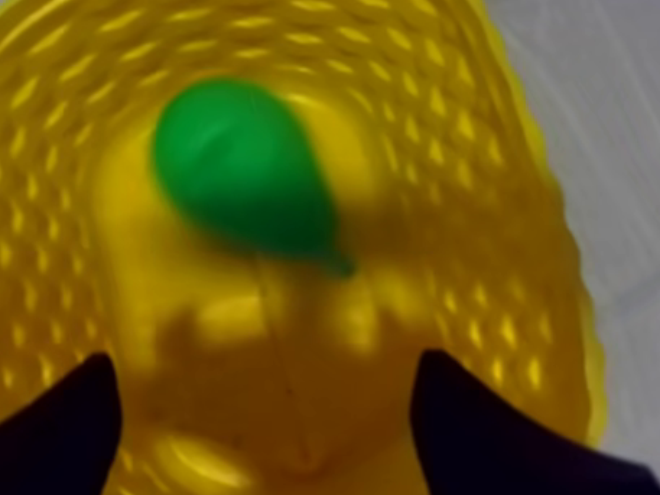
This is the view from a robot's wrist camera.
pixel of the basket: (5,205)
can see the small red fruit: No.
